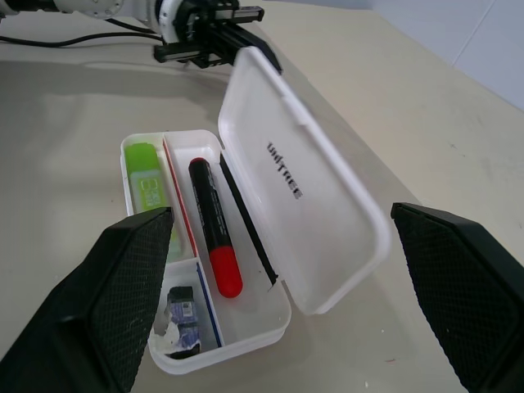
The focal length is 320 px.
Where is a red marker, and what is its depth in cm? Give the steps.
Location: (223, 258)
Endpoints: (204, 230), (225, 225)
Size in the image = √((225 − 204)² + (230 − 225)²) = 22 px
Actual size ≈ 1.6 cm
Depth = focal length × actual size ÷ size in the image = 320 × 1.6 ÷ 22 = 23.3 cm
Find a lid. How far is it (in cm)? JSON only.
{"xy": [324, 194], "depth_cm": 19.3}
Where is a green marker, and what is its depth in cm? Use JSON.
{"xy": [144, 173], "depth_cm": 25.6}
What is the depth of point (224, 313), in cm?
21.2
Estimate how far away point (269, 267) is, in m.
0.239
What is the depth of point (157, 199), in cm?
24.4
